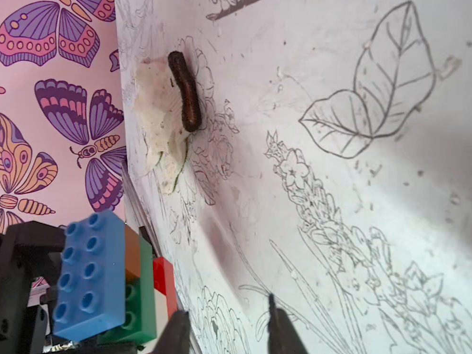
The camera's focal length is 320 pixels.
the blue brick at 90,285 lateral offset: Left: 0.078 m.
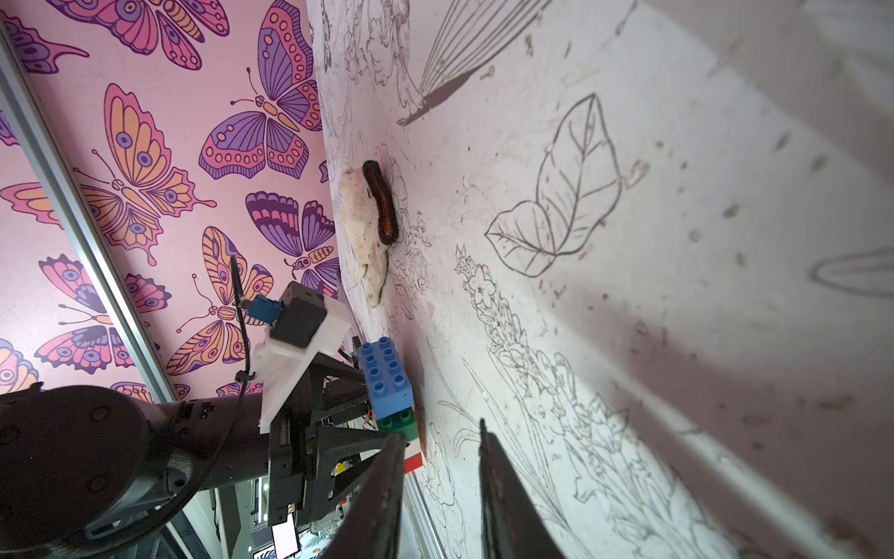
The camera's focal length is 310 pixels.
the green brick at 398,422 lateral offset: Left: 0.036 m.
